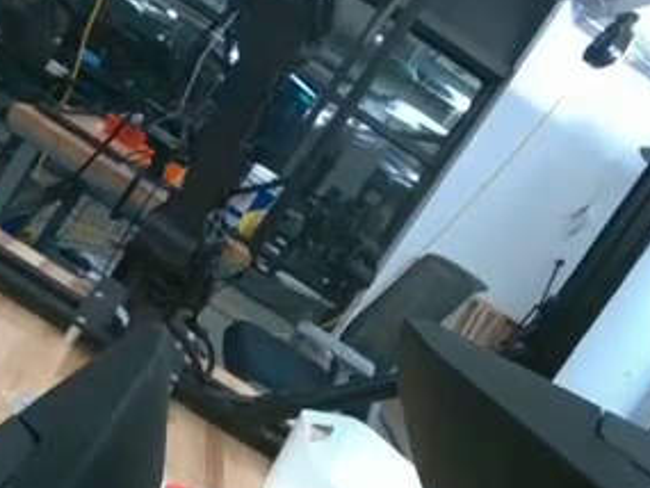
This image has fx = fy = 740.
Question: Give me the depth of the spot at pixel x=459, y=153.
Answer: 458.9 centimetres

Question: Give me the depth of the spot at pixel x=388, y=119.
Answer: 452.1 centimetres

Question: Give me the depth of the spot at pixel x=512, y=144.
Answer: 462.1 centimetres

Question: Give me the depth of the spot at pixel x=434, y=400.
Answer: 9.5 centimetres

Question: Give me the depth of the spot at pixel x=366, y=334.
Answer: 250.7 centimetres

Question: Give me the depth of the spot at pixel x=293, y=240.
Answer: 257.2 centimetres

